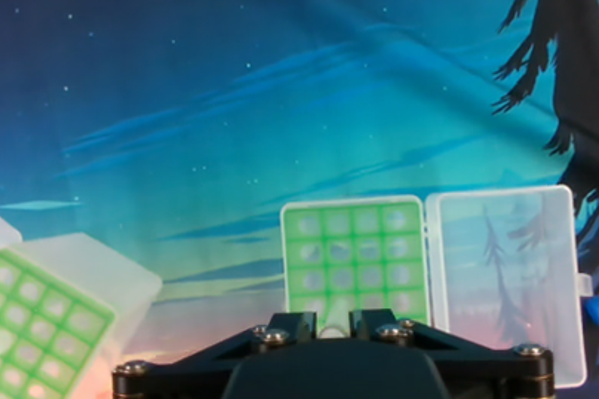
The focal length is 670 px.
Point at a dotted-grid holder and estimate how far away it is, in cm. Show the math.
Location: (355, 254)
Opposite edges: (285, 270), (424, 260)
Span in the image = √((424 - 285)² + (270 - 260)²) = 139 px
Real span ≈ 8.5 cm
Depth = focal length · real span / span in the image = 670 · 8.5 / 139 = 41.0 cm
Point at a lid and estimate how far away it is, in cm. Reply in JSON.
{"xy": [506, 284], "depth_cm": 53.9}
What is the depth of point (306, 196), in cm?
54.1
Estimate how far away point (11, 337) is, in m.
0.404
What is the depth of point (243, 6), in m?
0.544
